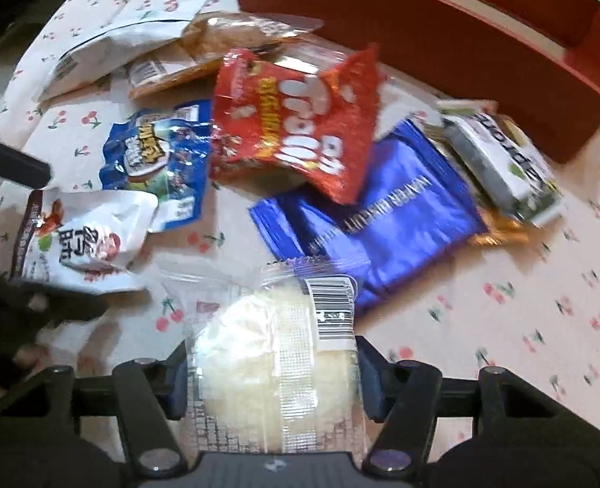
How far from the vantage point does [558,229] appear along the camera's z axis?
0.661 ft

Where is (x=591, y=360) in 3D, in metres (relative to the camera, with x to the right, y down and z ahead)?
(0.165, 0.063, 0.168)

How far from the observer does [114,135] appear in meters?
0.214

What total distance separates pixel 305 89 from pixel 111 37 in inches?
5.39

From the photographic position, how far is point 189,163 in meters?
0.192

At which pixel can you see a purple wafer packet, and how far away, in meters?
(380, 213), 0.183 meters

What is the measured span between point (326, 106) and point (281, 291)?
0.330 ft

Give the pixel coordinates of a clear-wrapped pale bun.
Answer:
[260, 349]

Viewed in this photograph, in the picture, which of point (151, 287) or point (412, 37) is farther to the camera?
point (412, 37)

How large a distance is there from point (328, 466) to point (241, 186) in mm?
165

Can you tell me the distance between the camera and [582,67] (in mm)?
237

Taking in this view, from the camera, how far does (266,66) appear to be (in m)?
0.182

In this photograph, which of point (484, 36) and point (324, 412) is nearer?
point (324, 412)

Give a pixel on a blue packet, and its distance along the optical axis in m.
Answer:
(155,159), 0.192 m

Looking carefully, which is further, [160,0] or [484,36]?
[160,0]

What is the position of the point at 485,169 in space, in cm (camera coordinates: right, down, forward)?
(9.7, -3.8, 18.6)

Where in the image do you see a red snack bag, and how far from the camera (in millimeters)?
(296,123), 186 millimeters

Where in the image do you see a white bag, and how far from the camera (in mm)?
[111, 44], 205 mm

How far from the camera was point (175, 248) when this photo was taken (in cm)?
18.9

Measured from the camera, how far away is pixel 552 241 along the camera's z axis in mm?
198

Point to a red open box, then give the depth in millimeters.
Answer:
[429, 23], 202 millimeters

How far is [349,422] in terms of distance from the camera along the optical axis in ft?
0.343

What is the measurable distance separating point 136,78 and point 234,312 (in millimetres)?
164
